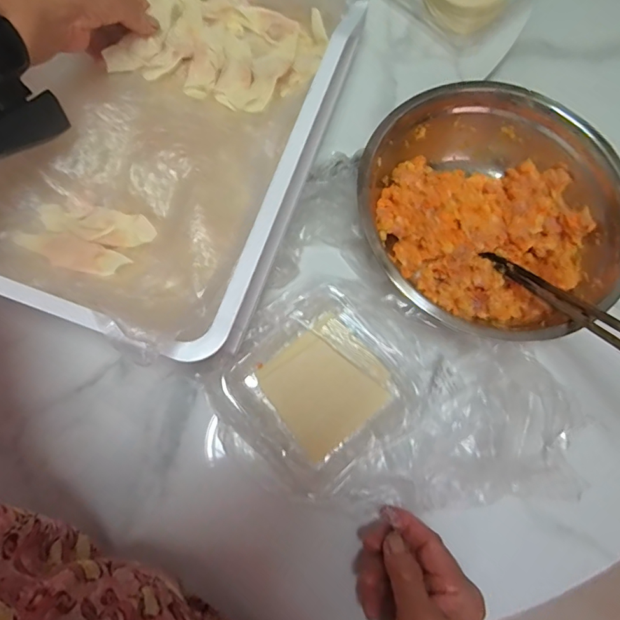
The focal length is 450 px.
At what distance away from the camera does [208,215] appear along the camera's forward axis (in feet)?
1.118

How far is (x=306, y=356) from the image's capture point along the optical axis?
0.395 metres

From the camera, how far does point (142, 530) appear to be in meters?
0.361

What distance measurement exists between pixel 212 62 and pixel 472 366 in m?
0.366

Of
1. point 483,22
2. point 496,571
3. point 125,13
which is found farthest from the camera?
point 483,22

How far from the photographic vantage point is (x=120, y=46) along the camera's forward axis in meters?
0.391

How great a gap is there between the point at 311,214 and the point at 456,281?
0.481 feet

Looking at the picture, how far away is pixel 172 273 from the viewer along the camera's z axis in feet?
1.112

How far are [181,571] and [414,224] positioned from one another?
0.348 meters

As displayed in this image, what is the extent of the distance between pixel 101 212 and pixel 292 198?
0.524 feet

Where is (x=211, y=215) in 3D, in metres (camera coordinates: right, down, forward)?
(-0.076, -0.073, 0.341)

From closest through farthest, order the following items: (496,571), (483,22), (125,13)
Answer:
(125,13) → (496,571) → (483,22)

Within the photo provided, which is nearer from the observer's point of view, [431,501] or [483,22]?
[431,501]

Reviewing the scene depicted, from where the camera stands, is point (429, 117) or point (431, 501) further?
point (429, 117)

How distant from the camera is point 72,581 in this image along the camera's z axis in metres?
0.238

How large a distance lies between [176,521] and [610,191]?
460mm

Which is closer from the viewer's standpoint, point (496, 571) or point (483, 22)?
point (496, 571)

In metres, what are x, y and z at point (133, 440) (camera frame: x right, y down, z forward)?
(-0.149, 0.110, 0.379)

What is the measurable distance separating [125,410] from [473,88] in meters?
0.418

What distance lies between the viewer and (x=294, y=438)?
38.5 cm

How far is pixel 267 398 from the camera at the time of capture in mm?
391

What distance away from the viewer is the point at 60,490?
366 mm

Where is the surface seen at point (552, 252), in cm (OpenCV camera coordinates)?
(22.3, -5.4, 42.4)
